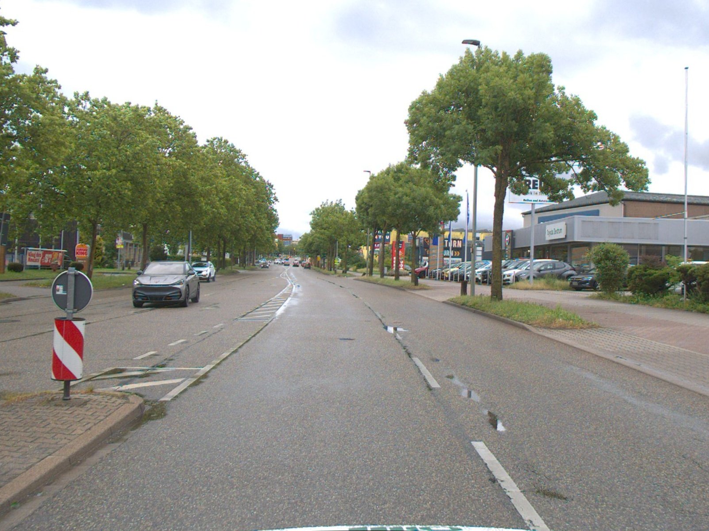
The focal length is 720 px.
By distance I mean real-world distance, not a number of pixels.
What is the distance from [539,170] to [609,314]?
6.10 metres

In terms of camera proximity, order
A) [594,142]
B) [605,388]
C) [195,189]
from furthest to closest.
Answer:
[195,189]
[594,142]
[605,388]

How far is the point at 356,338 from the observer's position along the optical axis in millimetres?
15529

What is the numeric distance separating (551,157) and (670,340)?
10920 millimetres

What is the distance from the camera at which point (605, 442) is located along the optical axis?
6.40 metres

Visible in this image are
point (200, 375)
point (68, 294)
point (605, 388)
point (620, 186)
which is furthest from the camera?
point (68, 294)

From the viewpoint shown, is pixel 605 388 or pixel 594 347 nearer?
pixel 605 388

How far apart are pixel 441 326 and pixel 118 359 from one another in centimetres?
911

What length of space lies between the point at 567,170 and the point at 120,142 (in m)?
28.5

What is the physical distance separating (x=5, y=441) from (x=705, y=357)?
1039cm

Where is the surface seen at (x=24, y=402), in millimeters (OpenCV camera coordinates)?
(-3490, 1381, 7643)

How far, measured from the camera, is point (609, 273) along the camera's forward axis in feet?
99.5

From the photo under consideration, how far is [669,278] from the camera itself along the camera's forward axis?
26.8 meters

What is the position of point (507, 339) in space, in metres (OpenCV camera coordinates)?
(3.33, 1.53, 15.49)

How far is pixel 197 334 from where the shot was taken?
1647cm

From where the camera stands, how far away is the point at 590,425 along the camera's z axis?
23.5 ft

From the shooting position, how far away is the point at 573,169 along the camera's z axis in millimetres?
24191

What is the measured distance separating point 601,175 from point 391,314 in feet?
27.5

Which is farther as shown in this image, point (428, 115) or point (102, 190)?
point (102, 190)

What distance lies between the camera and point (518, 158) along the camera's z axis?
987 inches

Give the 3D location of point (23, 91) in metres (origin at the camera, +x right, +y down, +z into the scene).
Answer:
(-11.70, -5.88, 25.52)

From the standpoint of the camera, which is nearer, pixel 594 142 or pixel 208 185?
pixel 594 142

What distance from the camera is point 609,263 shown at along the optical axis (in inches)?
1188
